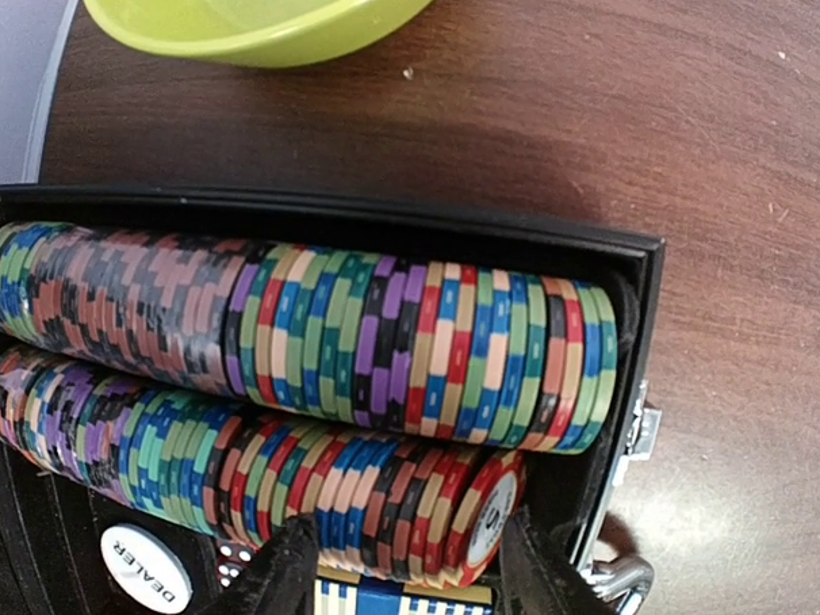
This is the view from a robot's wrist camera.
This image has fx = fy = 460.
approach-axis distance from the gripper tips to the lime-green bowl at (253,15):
8 centimetres.
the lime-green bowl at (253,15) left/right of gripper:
Left.
